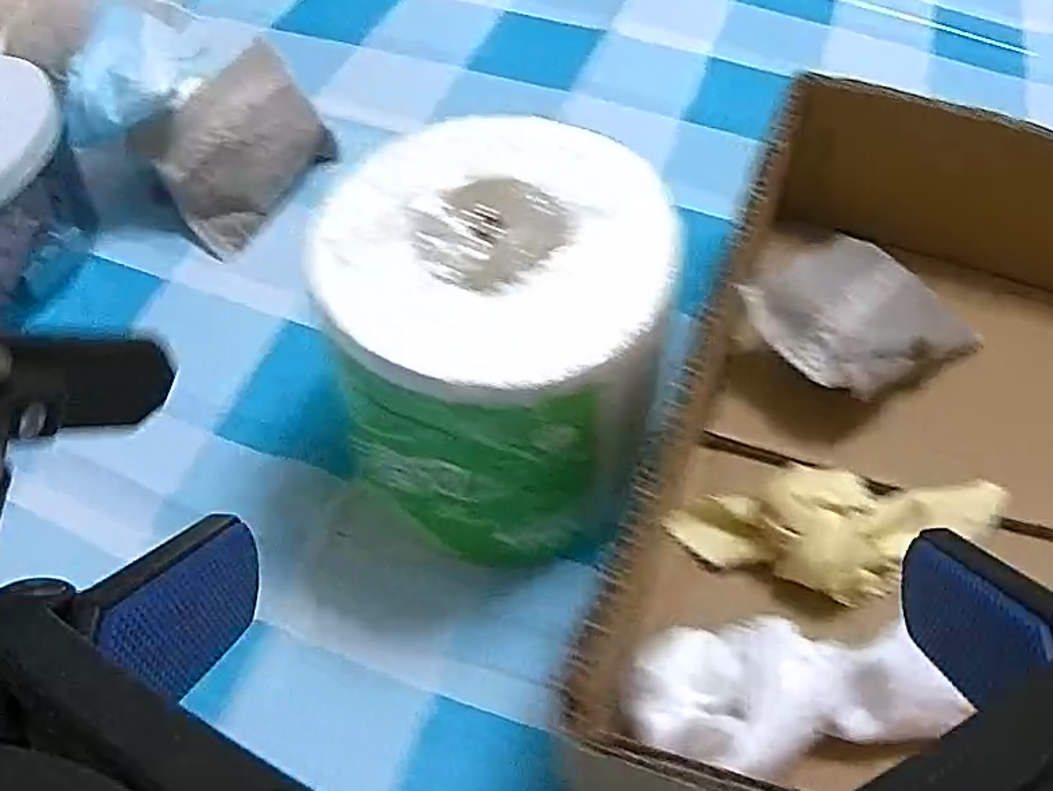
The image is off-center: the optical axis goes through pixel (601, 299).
Suppose the camera sits at the origin with axes x right, y down, z forward. Where, in centimeters, is the white wad?
(5.0, 10.0, 24.1)
With the camera at the origin and axes x right, y down, z forward, what are the coordinates of the grey pouch in centimeters?
(8.9, 0.4, 32.2)
